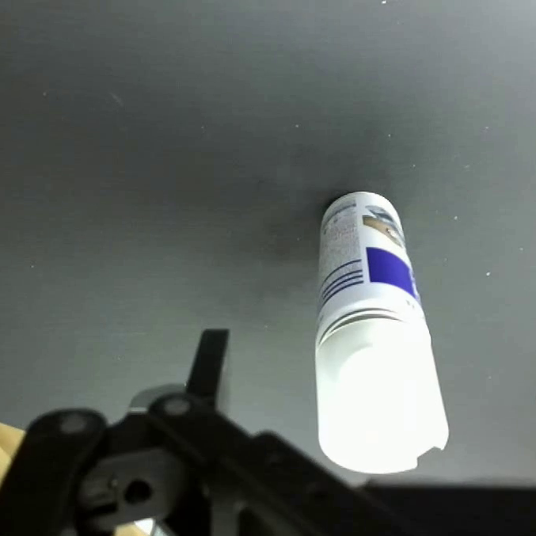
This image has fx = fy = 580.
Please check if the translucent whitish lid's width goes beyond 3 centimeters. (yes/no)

Yes.

